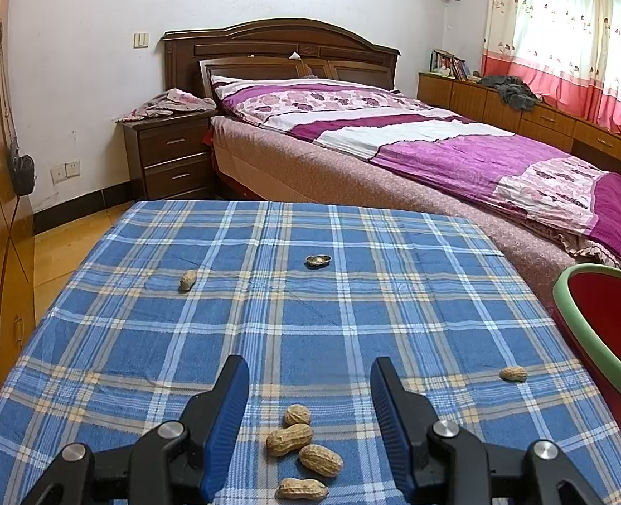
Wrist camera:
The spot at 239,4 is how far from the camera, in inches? 68.6 inches
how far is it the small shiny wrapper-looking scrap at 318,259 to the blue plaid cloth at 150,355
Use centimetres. 21.3 centimetres
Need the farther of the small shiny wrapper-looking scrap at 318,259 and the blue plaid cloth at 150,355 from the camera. the small shiny wrapper-looking scrap
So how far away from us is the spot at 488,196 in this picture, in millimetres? 831 millimetres
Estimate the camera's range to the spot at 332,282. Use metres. 0.366 metres
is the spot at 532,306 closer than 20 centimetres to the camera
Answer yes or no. no
